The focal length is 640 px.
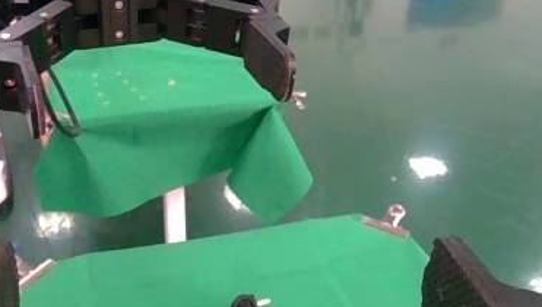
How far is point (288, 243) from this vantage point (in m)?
0.918

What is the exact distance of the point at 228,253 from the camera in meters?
0.886

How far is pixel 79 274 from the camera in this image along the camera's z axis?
82.5 cm

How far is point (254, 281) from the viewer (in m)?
0.838
